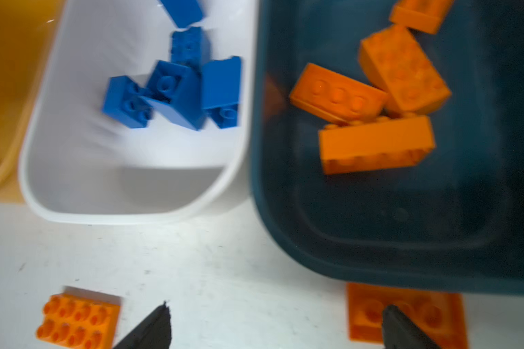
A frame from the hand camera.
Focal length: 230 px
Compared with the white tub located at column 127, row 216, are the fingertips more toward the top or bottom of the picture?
bottom
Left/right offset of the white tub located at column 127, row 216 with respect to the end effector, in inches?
3.2 to the left
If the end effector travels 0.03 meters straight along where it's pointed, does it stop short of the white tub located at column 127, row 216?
yes
